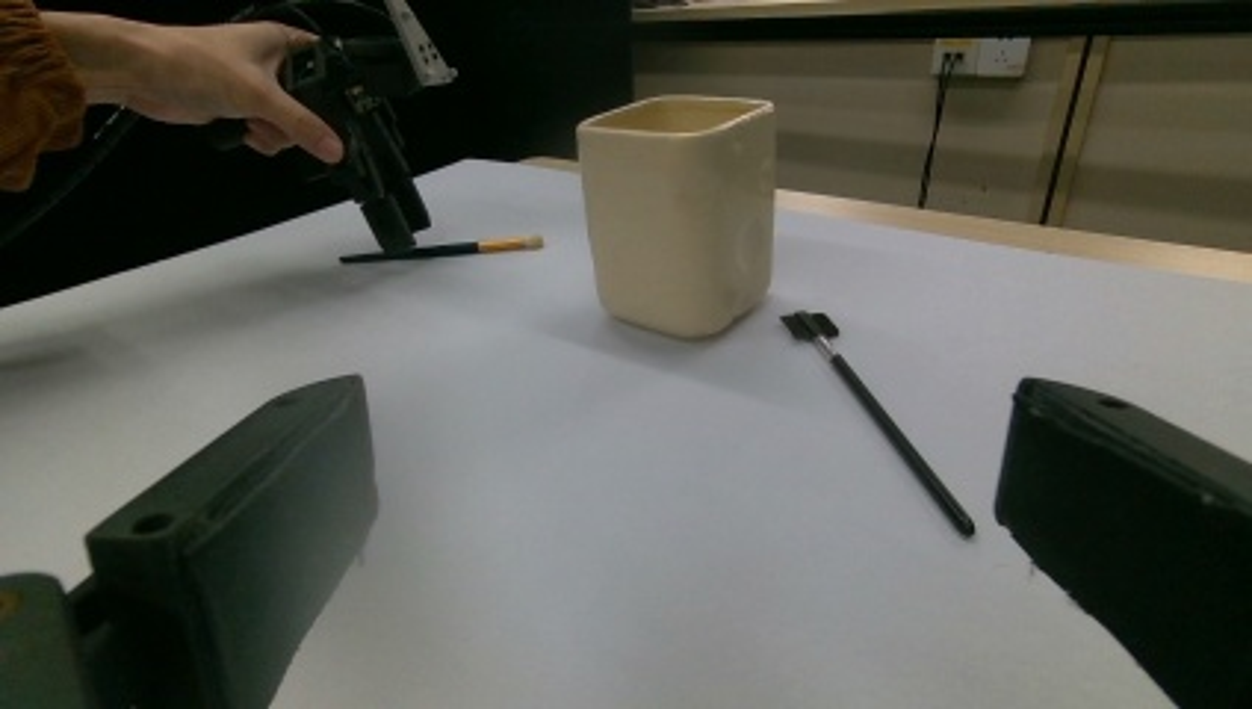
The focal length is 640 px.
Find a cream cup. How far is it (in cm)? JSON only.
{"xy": [680, 214], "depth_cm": 30.4}
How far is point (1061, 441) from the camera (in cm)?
7.5
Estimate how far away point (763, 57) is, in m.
1.510
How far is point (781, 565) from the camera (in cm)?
21.8
